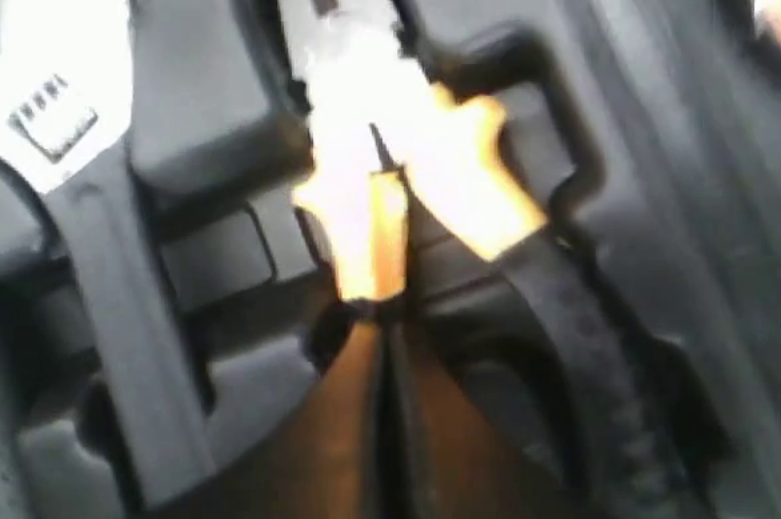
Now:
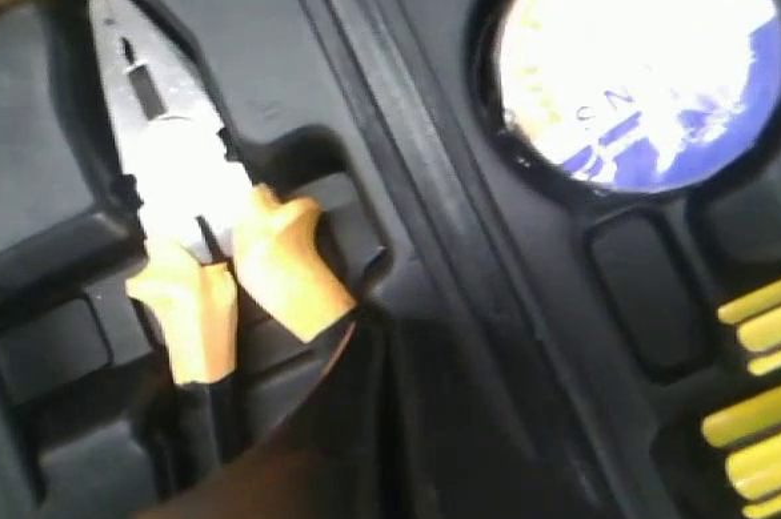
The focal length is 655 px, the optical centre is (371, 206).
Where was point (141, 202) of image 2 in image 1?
[311, 108]
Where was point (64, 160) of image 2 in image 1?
[238, 61]
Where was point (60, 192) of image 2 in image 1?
[233, 95]
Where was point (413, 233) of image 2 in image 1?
[631, 149]
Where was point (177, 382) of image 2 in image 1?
[344, 298]
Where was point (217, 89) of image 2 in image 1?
out of view
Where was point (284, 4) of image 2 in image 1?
out of view
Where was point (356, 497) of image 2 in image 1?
on the gripper
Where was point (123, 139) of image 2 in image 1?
[294, 39]
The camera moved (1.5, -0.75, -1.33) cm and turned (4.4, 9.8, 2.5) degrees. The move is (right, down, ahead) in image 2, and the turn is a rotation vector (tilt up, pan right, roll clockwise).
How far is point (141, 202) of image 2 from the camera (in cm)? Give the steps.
Same point in image 1: (311, 108)
Lens distortion: small
Corrected for the turn = (311, 108) rotated by (-4.4, -9.8, -2.5) degrees = (193, 162)
Disparity in x = 193 - 141 = 52 px
Pixels from centre = 193 - 371 = -178 px
Depth = (focal length * move right - pixels from centre * move ahead) / disparity = (655 * 1.5 - (-178) * (-1.33)) / 52 = (982.5 - 236.74) / 52 = 745.76 / 52 = 14.3 cm
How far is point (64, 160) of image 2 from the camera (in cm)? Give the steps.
Same point in image 1: (238, 61)
Lens distortion: small
Corrected for the turn = (238, 61) rotated by (-4.4, -9.8, -2.5) degrees = (113, 116)
Disparity in x = 113 - 64 = 49 px
Pixels from centre = 113 - 371 = -258 px
Depth = (focal length * move right - pixels from centre * move ahead) / disparity = (655 * 1.5 - (-258) * (-1.33)) / 49 = (982.5 - 343.14) / 49 = 639.36 / 49 = 13.0 cm
